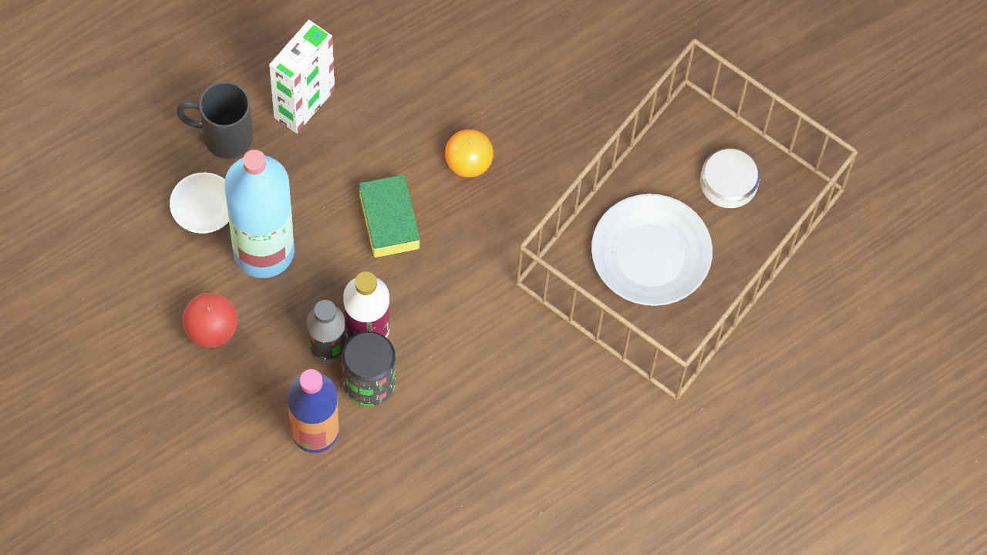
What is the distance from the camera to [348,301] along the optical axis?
3978 mm

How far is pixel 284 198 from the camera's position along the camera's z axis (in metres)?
3.92

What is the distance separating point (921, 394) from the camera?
409.6cm

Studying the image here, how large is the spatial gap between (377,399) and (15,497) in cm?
52.0

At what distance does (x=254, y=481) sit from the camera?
13.170 feet

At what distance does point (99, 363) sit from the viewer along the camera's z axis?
407.3cm

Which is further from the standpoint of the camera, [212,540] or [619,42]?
[619,42]

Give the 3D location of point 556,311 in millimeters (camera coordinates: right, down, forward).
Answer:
(90, 49, 4117)

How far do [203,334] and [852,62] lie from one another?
3.464ft

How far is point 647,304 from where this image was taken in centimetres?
410.8

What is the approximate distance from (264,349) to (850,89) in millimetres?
956

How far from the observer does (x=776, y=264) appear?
409.2 cm

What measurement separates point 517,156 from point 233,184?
0.50m

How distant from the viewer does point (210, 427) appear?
4.04m

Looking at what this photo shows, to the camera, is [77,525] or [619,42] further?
[619,42]

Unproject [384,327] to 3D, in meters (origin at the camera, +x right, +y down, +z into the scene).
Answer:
(-0.153, 0.070, 4.049)

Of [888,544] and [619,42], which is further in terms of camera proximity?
[619,42]
